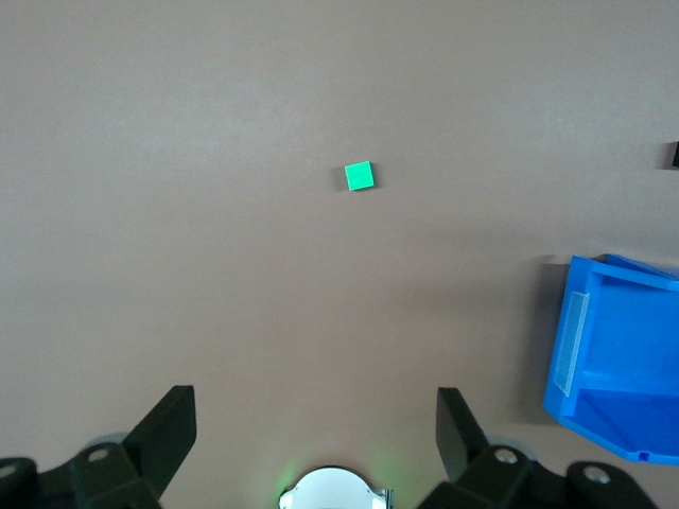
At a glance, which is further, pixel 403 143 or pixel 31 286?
pixel 31 286

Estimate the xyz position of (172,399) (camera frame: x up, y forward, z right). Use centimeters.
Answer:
(-4.7, 13.6, -5.7)

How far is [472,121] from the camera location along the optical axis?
22.66 inches

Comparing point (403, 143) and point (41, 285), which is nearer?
point (403, 143)

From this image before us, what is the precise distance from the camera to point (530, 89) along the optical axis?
0.56m

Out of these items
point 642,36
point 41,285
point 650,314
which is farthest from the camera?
point 41,285

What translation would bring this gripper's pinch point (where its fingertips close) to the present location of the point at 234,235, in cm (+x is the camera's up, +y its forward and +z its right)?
(9.7, 46.4, -15.4)

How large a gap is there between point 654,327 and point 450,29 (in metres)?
0.53

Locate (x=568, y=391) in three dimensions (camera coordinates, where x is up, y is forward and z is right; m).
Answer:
(-0.188, 0.577, 0.319)

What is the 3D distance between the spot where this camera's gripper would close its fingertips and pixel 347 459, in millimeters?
606

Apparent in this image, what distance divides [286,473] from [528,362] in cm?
44.9

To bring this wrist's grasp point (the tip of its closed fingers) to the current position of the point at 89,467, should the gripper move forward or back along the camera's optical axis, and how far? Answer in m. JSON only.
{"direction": "back", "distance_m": 0.065}

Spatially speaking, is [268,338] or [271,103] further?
[268,338]

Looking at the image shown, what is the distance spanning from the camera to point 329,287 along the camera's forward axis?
637 mm

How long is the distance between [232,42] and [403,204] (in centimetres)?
33.0

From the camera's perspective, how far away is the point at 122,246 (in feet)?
2.10

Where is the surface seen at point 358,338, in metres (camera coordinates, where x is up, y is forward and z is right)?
(-0.126, 0.652, 0.024)

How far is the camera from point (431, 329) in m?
0.64

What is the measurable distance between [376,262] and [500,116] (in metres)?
0.27

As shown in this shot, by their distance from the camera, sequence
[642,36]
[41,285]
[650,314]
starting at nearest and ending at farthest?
[642,36] → [650,314] → [41,285]

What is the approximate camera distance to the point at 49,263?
0.65m

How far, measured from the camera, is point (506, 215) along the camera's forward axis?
59.9cm

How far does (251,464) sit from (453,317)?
433 mm

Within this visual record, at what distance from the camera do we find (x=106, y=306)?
665mm

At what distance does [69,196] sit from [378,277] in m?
0.49

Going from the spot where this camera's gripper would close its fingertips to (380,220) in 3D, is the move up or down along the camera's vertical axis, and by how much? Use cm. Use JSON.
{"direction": "up", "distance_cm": 12.0}

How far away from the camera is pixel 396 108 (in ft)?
1.90
